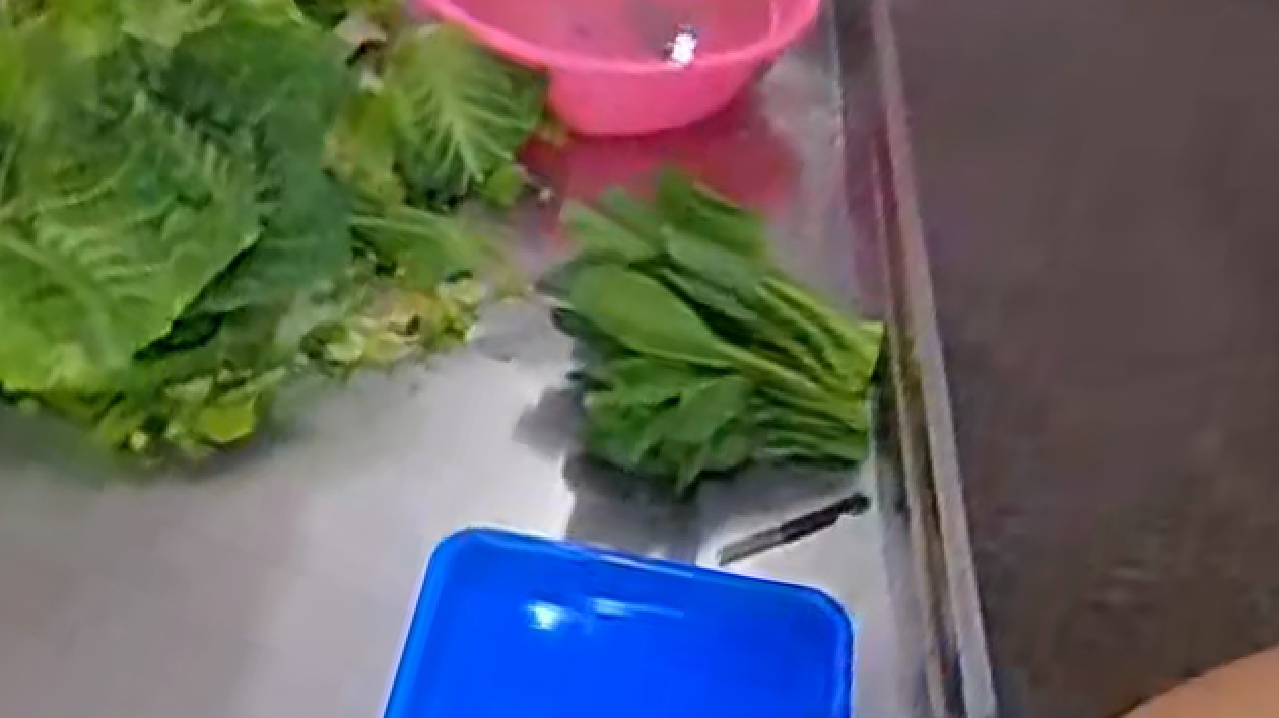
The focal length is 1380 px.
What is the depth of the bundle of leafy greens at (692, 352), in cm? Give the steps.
Opposite edges: (557, 325), (881, 325)
Real span: about 21.8 cm
Apparent span = 881 - 557 = 324 px
Distance = focal length * real span / apparent span = 1380 * 21.8 / 324 = 92.9 cm
